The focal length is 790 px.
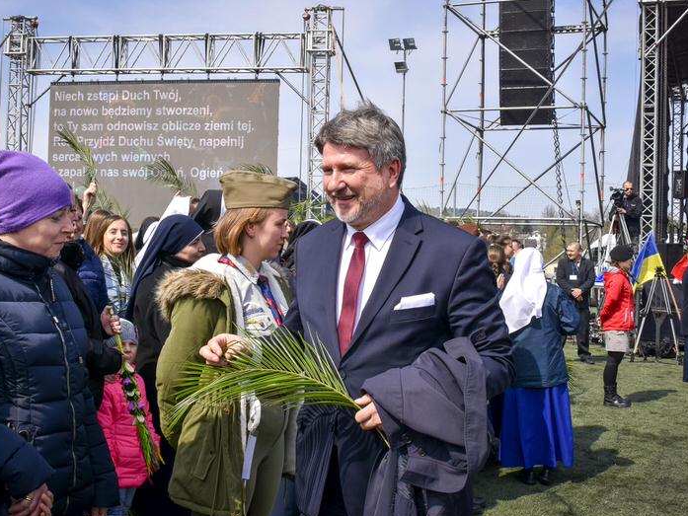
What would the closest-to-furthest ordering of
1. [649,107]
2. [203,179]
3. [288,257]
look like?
[288,257] → [649,107] → [203,179]

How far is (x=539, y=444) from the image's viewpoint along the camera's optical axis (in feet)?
20.6

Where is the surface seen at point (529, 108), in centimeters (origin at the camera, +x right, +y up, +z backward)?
(346, 280, -1475)

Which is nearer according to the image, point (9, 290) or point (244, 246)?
point (9, 290)

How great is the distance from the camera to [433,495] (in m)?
2.08

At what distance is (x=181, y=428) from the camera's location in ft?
9.87

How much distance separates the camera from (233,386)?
2381 millimetres

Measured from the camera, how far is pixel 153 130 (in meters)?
20.1

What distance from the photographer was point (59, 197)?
8.40 feet

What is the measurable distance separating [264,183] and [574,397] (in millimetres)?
7824

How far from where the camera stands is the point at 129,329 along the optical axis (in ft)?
12.1

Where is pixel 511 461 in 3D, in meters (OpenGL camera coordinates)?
(1.34, -1.63, -6.35)

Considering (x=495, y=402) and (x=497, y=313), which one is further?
(x=495, y=402)

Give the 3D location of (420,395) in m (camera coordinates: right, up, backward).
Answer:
(0.20, -0.35, -2.03)

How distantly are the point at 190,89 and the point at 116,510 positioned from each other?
17.3 m

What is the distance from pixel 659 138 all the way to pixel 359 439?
42.7ft

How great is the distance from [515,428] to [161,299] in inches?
166

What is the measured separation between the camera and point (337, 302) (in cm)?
240

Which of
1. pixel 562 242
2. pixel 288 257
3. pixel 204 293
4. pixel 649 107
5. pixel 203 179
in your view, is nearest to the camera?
pixel 204 293

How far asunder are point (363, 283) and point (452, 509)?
70 centimetres

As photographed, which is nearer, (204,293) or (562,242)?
(204,293)

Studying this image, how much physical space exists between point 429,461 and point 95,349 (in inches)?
64.3

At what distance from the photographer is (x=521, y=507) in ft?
18.6
